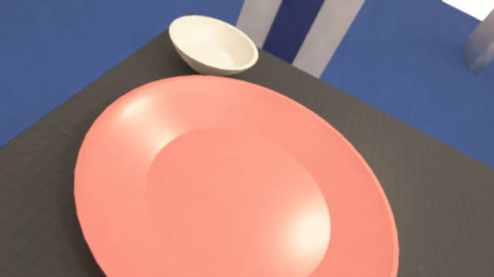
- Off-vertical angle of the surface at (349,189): 63°
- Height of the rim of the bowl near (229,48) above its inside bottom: 2.3 centimeters
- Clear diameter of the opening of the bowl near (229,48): 9.4 centimeters
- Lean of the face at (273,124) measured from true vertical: 64°
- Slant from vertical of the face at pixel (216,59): 90°
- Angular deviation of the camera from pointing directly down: 49°
